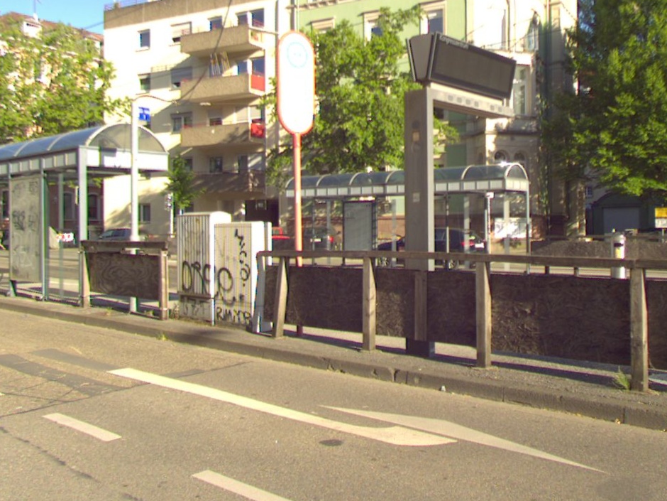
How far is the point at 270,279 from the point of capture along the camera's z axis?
28.7 ft

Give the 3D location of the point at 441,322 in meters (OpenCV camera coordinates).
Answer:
(1.05, 0.68, 6.81)

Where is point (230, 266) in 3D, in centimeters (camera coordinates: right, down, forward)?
(-129, 19, 909)

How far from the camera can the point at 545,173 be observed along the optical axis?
3949 centimetres

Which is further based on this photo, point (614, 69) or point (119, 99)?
point (119, 99)

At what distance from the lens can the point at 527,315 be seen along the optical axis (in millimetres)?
6144

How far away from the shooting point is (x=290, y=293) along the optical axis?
836cm

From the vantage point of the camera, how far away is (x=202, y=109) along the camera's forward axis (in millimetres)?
43859

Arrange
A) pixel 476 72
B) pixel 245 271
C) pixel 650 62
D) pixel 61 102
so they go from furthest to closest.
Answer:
pixel 61 102 → pixel 650 62 → pixel 245 271 → pixel 476 72

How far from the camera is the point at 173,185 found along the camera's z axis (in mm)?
39089

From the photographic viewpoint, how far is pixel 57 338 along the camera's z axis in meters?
9.44

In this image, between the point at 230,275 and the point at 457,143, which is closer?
the point at 230,275

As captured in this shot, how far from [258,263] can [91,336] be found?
258 cm

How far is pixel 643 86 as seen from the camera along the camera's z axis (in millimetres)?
27619

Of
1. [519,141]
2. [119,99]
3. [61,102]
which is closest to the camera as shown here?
[519,141]

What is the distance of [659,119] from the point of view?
2755cm

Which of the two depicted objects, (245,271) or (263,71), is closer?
(245,271)

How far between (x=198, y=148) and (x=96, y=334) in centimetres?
3351

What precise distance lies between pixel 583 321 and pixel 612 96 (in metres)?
27.4

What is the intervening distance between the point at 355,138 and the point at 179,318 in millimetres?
20892

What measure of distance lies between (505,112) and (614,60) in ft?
78.9

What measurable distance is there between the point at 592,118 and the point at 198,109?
23846 mm

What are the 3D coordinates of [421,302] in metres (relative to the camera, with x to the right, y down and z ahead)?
(0.88, 0.49, 6.99)
